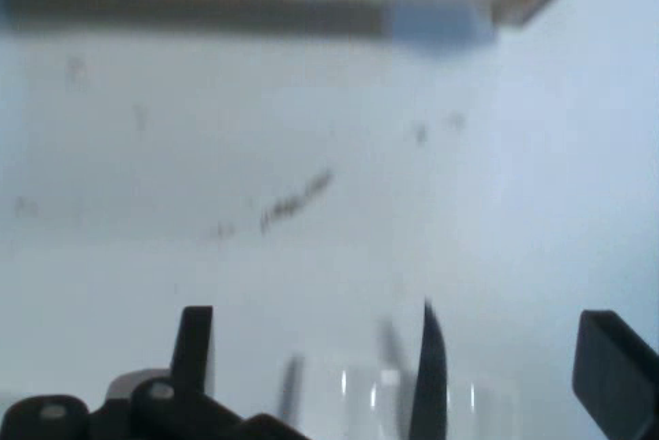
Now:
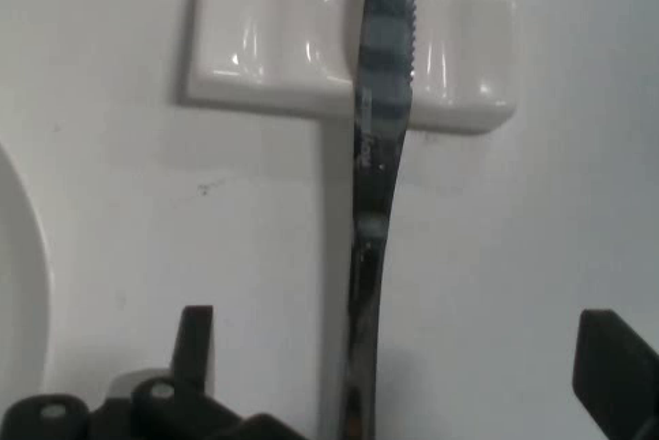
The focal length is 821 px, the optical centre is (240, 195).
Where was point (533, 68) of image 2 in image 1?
[528, 435]
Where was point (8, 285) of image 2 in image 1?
out of view
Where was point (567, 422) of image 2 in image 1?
out of view
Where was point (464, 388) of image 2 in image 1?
out of view
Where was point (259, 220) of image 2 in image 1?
out of view
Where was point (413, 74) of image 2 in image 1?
out of view
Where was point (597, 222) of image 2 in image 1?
out of view
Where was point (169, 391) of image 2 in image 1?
on the gripper
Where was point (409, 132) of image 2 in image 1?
out of view
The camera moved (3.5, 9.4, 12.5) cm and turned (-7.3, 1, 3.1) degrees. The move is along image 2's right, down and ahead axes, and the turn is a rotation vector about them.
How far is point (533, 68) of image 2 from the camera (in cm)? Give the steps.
In image 1: (528, 435)
Lens distortion: small
Without the rotation = (528, 435) rotated by (7.3, -1, -3.1) degrees = (514, 309)
Shift in y = 309 - 68 = 241 px
Pixels from centre = 309 - 195 = 114 px
Depth = (focal length * move down - pixels from centre * move ahead) / shift = (821 * 9.4 - 114 * 12.5) / 241 = (7717.4 - 1425) / 241 = 6292.4 / 241 = 26.1 cm
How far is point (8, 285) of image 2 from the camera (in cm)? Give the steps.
In image 1: out of view, so can't triangulate
Depth by eye ~ 23.0 cm
